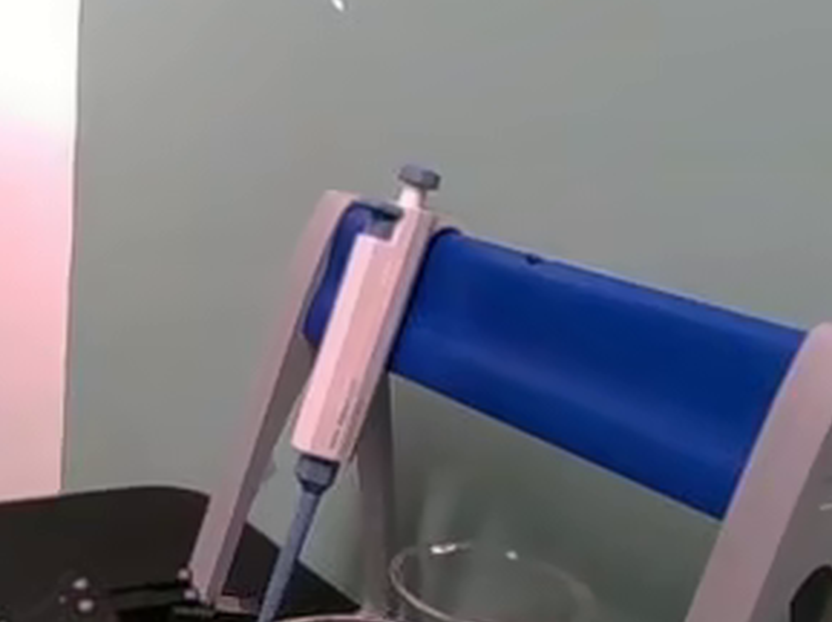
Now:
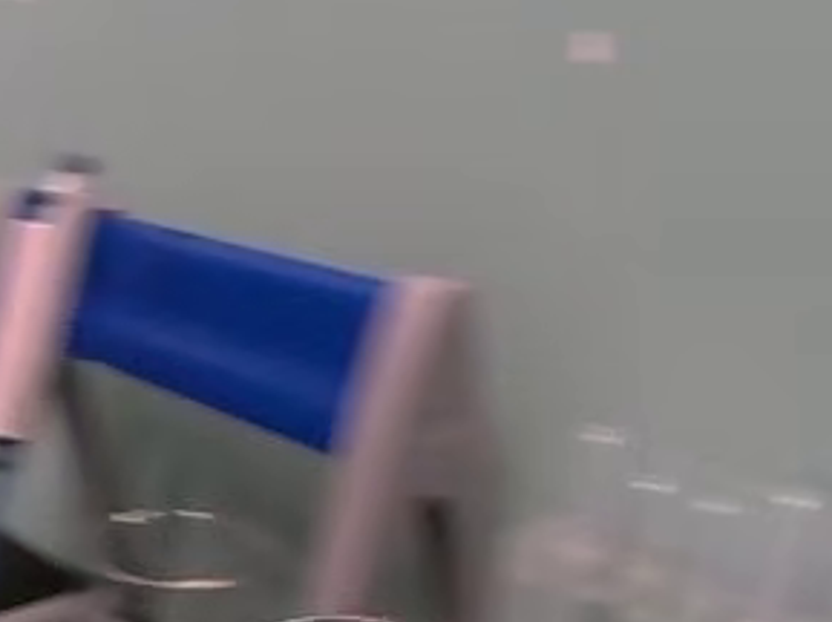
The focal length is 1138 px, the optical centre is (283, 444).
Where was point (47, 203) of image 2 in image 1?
[390, 218]
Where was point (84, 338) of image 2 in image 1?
[409, 360]
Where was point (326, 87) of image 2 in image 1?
[693, 110]
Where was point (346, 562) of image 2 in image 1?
out of view
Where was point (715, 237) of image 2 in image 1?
out of view
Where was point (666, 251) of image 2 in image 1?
out of view
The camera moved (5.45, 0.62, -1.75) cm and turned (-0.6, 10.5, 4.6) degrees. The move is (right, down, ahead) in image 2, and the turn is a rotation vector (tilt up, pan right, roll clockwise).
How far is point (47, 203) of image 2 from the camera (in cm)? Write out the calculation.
Match in image 1: (390, 218)
Lens distortion: small
Without the rotation = (390, 218) rotated by (0.6, -10.5, -4.6) degrees = (162, 206)
Shift in x = 162 - 47 = 115 px
Pixels from centre = 162 - 283 = -121 px
Depth = (focal length × move right - pixels from centre × move ahead) / shift = (1138 × 5.45 - (-121) × (-1.75)) / 115 = (6202.1 - 211.75) / 115 = 5990.35 / 115 = 52.1 cm
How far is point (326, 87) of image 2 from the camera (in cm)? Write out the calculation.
Match in image 1: (693, 110)
Lens distortion: small
Without the rotation = (693, 110) rotated by (0.6, -10.5, -4.6) degrees = (444, 90)
Shift in x = 444 - 326 = 118 px
Pixels from centre = 444 - 283 = 161 px
Depth = (focal length × move right - pixels from centre × move ahead) / shift = (1138 × 5.45 - 161 × (-1.75)) / 118 = (6202.1 - (-281.75)) / 118 = 6483.85 / 118 = 54.9 cm
